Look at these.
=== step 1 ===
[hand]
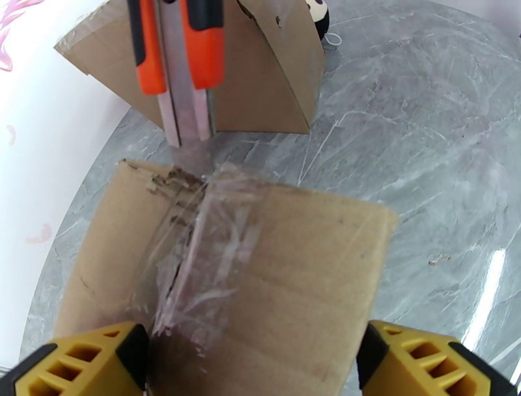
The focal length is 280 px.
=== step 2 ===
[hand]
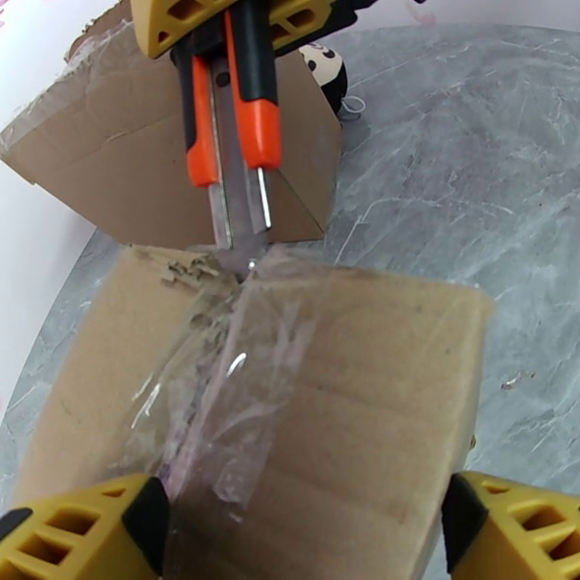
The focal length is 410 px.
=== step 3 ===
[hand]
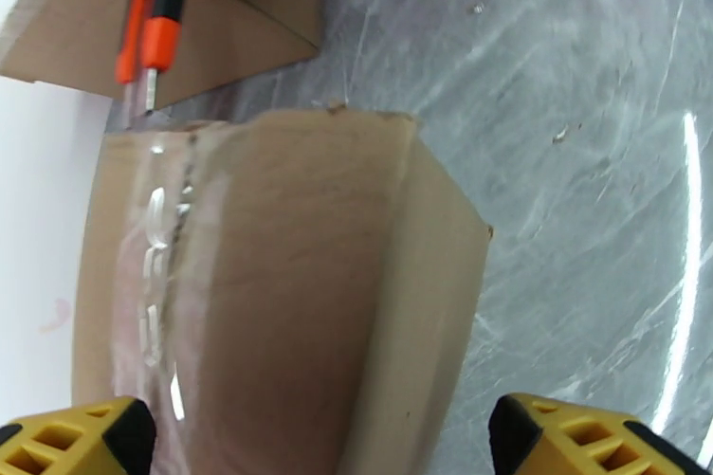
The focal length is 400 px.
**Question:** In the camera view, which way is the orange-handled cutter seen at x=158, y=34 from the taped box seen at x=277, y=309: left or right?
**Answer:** Left.

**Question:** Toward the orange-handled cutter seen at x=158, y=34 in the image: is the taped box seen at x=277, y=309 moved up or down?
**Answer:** Up.

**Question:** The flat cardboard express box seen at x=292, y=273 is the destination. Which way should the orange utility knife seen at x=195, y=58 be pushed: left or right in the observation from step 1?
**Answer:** Right.

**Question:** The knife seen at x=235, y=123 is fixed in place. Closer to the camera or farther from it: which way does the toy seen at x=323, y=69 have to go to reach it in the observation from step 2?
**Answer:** Closer.

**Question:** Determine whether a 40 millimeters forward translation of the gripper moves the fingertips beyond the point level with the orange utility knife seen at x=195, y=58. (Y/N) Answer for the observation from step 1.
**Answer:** Y.

